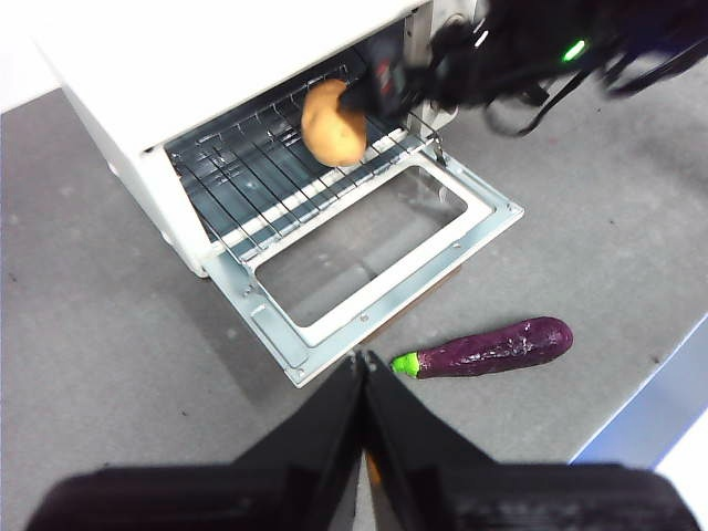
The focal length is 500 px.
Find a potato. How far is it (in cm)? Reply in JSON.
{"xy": [333, 132], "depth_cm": 46.4}
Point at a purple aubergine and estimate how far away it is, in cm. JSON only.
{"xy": [527, 343], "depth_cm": 44.4}
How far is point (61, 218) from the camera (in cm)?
58.4
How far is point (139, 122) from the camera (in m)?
0.366
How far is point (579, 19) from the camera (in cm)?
32.8
